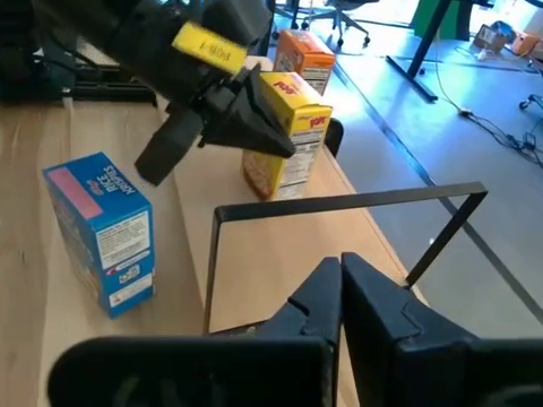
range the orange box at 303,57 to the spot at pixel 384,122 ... 221.1 cm
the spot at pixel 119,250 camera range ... 27.6 cm
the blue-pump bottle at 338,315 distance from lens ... Not in frame
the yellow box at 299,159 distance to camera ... 35.4 cm
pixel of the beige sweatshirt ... No beige sweatshirt visible
